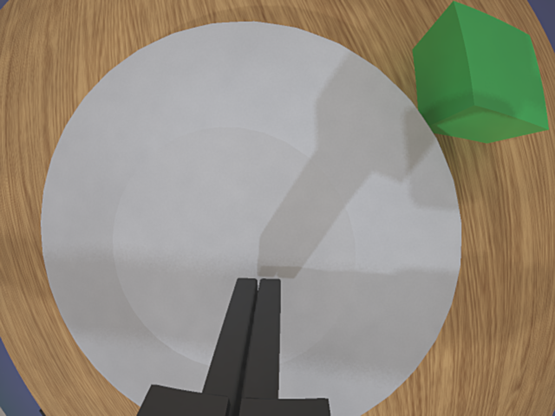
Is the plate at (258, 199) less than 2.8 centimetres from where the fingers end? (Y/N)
N
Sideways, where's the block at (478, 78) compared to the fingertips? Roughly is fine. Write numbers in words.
right: eight centimetres
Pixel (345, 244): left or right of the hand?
right
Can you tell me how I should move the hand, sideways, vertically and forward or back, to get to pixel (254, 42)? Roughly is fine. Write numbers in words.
left: zero centimetres, up: eleven centimetres, forward: two centimetres
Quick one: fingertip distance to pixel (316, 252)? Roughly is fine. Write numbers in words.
three centimetres
